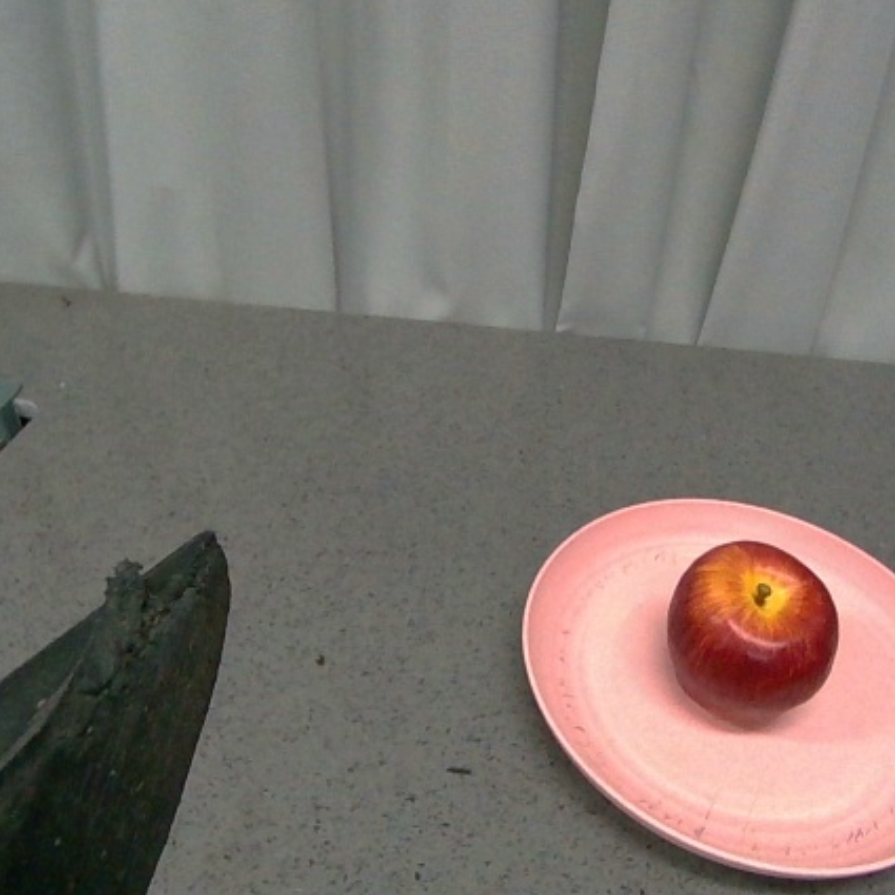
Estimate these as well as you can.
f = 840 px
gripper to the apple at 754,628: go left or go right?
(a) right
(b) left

(a) right

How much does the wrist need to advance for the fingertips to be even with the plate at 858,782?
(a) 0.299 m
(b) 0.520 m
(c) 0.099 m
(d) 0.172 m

(d) 0.172 m

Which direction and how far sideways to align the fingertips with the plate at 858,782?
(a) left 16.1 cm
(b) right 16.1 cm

(b) right 16.1 cm

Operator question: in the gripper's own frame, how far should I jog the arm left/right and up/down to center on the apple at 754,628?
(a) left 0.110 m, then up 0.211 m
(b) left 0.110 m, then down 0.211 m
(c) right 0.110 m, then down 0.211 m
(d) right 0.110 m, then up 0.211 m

(c) right 0.110 m, then down 0.211 m

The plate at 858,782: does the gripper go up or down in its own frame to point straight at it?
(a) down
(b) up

(a) down

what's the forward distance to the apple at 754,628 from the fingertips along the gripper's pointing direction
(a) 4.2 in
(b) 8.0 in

(b) 8.0 in

